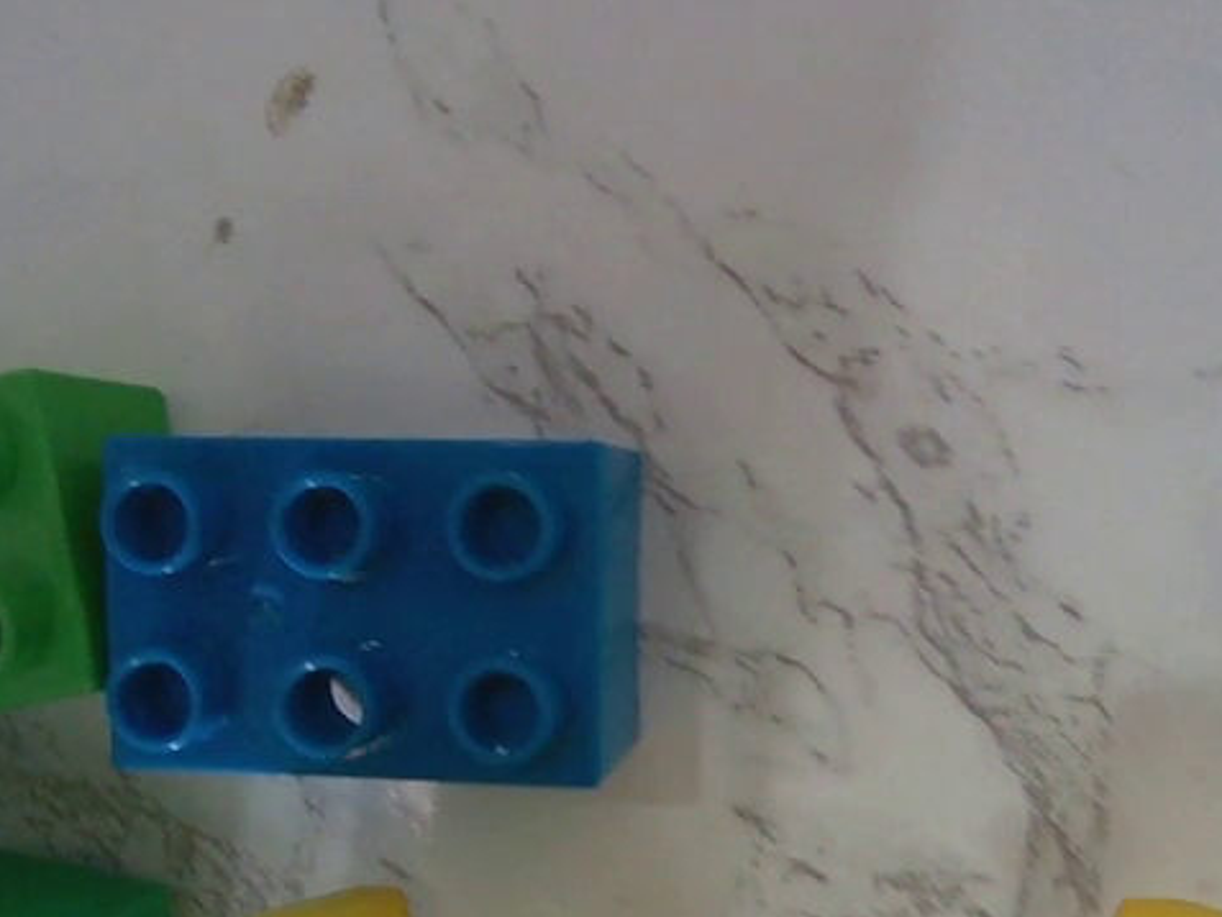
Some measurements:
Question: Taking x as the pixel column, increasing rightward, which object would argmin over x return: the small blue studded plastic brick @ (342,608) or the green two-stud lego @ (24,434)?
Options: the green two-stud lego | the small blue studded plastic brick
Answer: the green two-stud lego

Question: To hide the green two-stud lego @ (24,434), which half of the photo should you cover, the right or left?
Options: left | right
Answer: left

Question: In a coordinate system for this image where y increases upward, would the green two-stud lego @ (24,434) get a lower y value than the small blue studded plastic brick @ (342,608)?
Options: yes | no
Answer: no

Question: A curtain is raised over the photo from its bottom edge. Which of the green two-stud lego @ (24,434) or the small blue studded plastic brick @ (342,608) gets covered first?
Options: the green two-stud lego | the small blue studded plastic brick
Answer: the small blue studded plastic brick

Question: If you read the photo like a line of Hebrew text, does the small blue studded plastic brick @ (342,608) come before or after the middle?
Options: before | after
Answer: after

